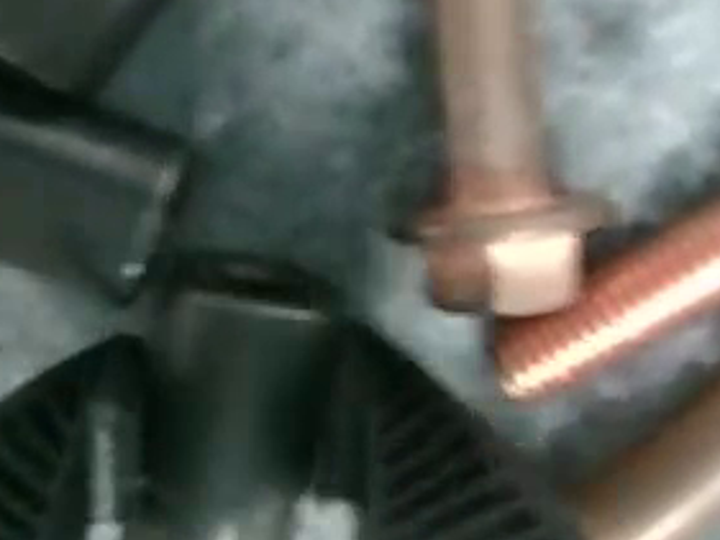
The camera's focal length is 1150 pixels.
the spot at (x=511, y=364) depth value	0.11 m.
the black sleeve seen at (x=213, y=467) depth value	0.10 m.
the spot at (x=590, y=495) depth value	0.11 m.
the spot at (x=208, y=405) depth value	0.10 m.
